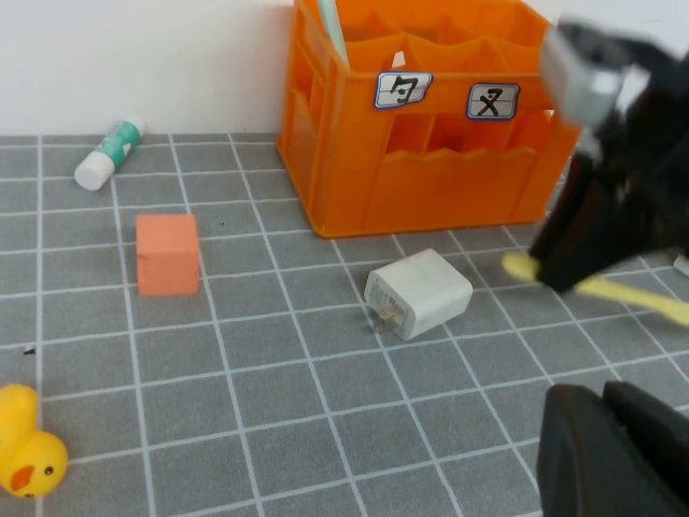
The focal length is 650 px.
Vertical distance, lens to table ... 30 centimetres
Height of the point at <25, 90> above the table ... 4 centimetres
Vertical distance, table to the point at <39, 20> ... 9 centimetres
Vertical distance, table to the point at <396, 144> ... 8 centimetres
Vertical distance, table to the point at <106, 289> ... 0 centimetres
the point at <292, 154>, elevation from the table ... 2 centimetres
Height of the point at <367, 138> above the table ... 9 centimetres
